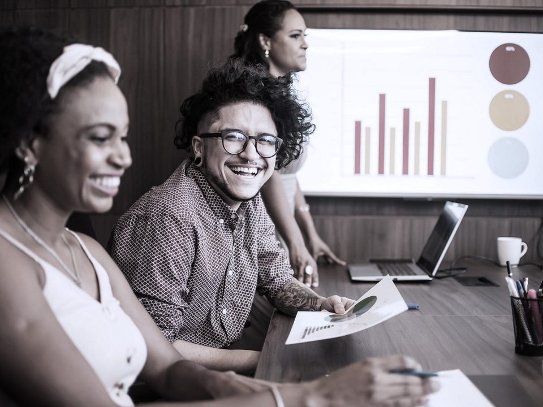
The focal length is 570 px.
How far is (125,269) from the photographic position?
52.8 inches

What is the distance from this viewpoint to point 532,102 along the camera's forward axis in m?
2.73

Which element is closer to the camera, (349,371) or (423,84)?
(349,371)

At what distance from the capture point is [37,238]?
2.97 feet

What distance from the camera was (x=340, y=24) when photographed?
9.02ft

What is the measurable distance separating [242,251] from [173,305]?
0.38 m

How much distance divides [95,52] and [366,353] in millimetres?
758

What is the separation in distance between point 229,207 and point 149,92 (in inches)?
54.1

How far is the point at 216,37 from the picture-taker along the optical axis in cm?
272

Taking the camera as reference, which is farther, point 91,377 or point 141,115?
point 141,115

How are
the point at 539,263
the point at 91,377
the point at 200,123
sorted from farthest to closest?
the point at 539,263 → the point at 200,123 → the point at 91,377

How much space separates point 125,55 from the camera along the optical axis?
2.75m

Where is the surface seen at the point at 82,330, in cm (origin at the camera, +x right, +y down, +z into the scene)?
(-29, 20, 87)

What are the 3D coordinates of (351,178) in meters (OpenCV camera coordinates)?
(0.39, -0.12, 2.77)

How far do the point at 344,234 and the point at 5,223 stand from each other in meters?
2.03

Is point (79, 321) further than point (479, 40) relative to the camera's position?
No

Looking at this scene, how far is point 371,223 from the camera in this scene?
2736mm

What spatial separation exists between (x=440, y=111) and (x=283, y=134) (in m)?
1.24

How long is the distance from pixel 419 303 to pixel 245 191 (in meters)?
0.59

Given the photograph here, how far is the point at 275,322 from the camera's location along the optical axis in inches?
58.4

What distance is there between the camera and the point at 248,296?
162cm

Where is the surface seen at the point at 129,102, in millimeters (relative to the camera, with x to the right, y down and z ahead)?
(-693, -494, 2750)

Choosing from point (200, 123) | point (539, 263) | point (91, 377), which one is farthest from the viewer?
point (539, 263)
